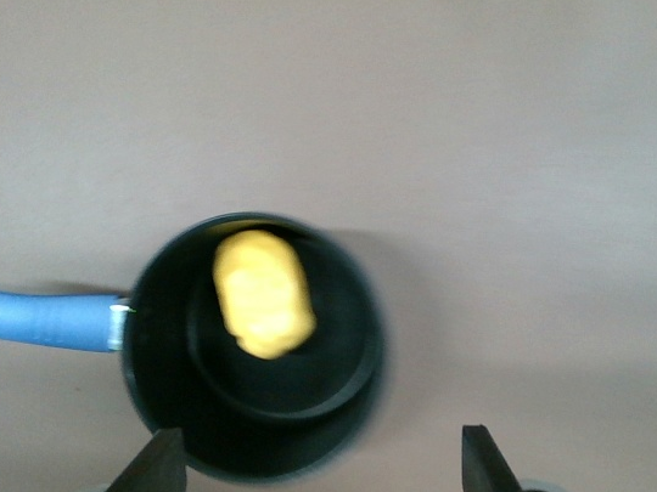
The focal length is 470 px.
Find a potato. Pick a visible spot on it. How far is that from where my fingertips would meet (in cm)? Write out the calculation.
Where the fingertips would meet: pixel (323, 434), depth ≈ 16.4 cm
Potato: pixel (263, 293), depth ≈ 32.7 cm
Ahead = object depth − fingertip depth = 32.7 − 16.4 = 16.3 cm
Right of the fingertips ≈ -5.2 cm
Down from the fingertips ≈ -3.9 cm
Total distance = √(ahead² + right² + down²) = √(16.3² + (-5.2)² + (-3.9)²) = 17.5 cm
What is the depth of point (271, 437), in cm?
33.3
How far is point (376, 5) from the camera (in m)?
0.35
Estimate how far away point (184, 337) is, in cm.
34.8
